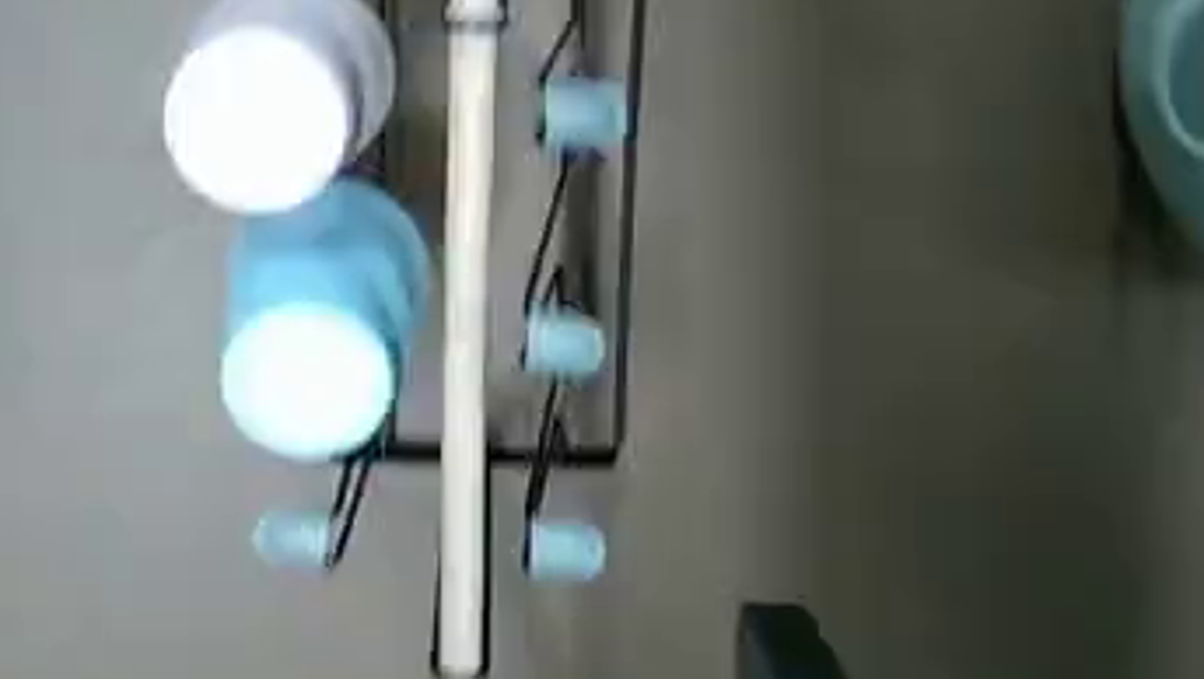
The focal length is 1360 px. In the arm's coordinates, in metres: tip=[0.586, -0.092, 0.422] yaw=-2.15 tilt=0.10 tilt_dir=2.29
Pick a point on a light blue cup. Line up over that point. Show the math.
Light blue cup: at (323, 274)
Where the gripper would land: (443, 76)
Error right in the image ≈ -0.035 m
Error up in the image ≈ -0.044 m
Image right, in the arm's axes = (cos(yaw), sin(yaw)) = (cos(-2.15), sin(-2.15)) = (-0.547, -0.837)
Image up, in the arm's axes = (-sin(yaw), cos(yaw)) = (0.837, -0.547)
Move = error right × image right + error up × image up = -0.035 × (-0.547, -0.837) + (-0.044) × (0.837, -0.547) = (-0.018, 0.053) m
Target = tip + move = (0.586, -0.092) + (-0.018, 0.053) = (0.568, -0.039) m
Distance to move = √((-0.018)² + 0.053²) = 0.056 m
Lined up before moving (within 0.02 m)? 0.056 ≥ 0.02, so no
